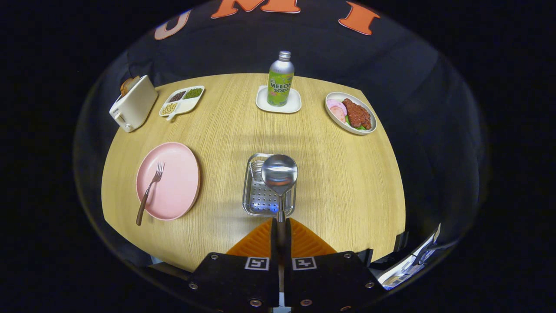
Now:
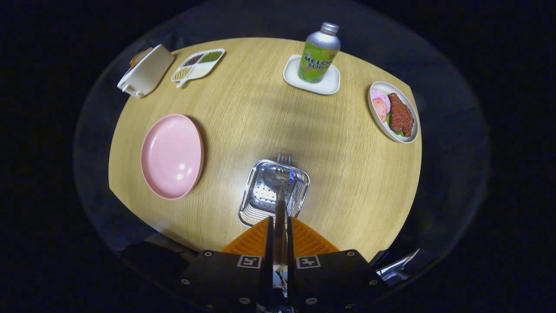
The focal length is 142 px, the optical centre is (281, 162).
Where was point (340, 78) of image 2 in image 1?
[301, 97]
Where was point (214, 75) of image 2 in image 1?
[199, 110]
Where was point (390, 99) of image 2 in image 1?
[345, 104]
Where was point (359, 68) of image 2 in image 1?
[314, 86]
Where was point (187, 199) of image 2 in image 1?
[187, 220]
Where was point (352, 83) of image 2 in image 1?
[311, 99]
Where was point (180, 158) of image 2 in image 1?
[175, 181]
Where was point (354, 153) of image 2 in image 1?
[328, 152]
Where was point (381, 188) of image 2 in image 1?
[365, 175]
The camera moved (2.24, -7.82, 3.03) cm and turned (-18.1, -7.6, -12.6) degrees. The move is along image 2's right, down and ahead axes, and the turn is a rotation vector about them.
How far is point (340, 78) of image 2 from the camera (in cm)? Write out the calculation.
Same point in image 1: (301, 97)
Lens distortion: too large to triangulate
Depth ≈ 28.4 cm
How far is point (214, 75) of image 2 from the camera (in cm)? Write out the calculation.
Same point in image 1: (199, 110)
Lens distortion: too large to triangulate
Depth ≈ 27.5 cm
